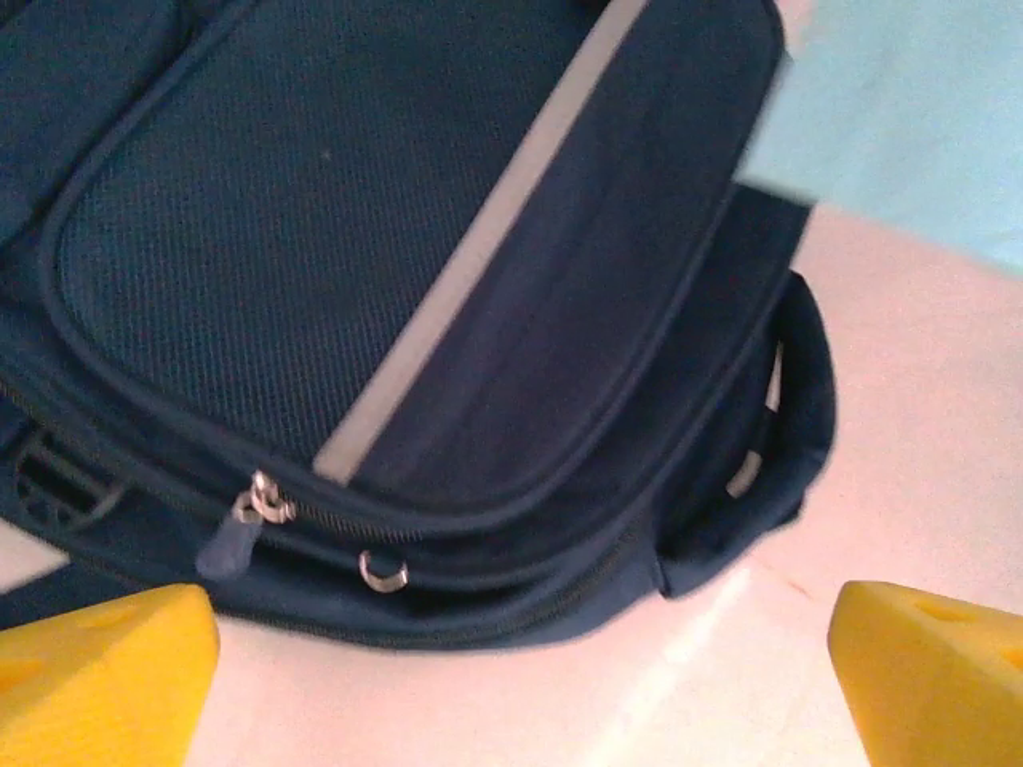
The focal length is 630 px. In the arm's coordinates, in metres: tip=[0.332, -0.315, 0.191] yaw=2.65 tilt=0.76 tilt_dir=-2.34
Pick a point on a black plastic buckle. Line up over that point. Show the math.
Black plastic buckle: pixel (66, 494)
Going straight down, the gripper lands at: (444, 589)
Gap right in the picture ≈ -0.114 m
Gap up in the picture ≈ 0.028 m
Picture right, in the arm's axes = (cos(yaw), sin(yaw)) = (cos(2.65), sin(2.65)) = (-0.882, 0.472)
Picture up, in the arm's axes = (-sin(yaw), cos(yaw)) = (-0.472, -0.882)
Move = gap right × picture right + gap up × picture up = -0.114 × (-0.882, 0.472) + 0.028 × (-0.472, -0.882) = (0.087, -0.079) m
New position = tip + move = (0.332, -0.315) + (0.087, -0.079) = (0.419, -0.394) m
Length of the move = √(0.087² + (-0.079)²) = 0.118 m
Lined up before moving (within 0.02 m)? 0.118 ≥ 0.02, so no
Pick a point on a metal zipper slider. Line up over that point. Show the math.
Metal zipper slider: pixel (226, 558)
Going straight down, the gripper lands at: (444, 589)
Gap right in the picture ≈ -0.060 m
Gap up in the picture ≈ 0.009 m
Picture right, in the arm's axes = (cos(yaw), sin(yaw)) = (cos(2.65), sin(2.65)) = (-0.882, 0.472)
Picture up, in the arm's axes = (-sin(yaw), cos(yaw)) = (-0.472, -0.882)
Move = gap right × picture right + gap up × picture up = -0.060 × (-0.882, 0.472) + 0.009 × (-0.472, -0.882) = (0.049, -0.036) m
New position = tip + move = (0.332, -0.315) + (0.049, -0.036) = (0.381, -0.351) m
Length of the move = √(0.049² + (-0.036)²) = 0.061 m
Lined up before moving (within 0.02 m)? 0.061 ≥ 0.02, so no
